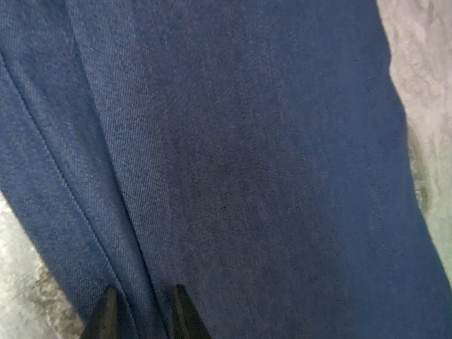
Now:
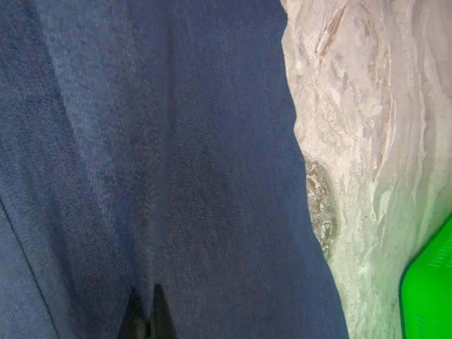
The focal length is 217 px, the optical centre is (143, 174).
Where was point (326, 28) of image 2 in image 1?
out of view
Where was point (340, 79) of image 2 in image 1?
[424, 9]
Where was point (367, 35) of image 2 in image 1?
out of view
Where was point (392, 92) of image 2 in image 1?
out of view
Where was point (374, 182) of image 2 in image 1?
out of view
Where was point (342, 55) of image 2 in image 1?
out of view
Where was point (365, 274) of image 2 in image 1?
out of view
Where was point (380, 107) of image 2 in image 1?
out of view
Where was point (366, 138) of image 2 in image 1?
out of view
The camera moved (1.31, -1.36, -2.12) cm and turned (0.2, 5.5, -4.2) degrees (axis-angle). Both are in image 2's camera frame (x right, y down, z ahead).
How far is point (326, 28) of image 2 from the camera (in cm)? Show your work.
Same point in image 1: out of view, so can't triangulate
Estimated depth ≈ 17.6 cm
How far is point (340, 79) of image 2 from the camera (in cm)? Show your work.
Same point in image 1: (424, 9)
Lens distortion: small, but non-square pixels can throw off triangulation
Estimated depth ≈ 18.8 cm
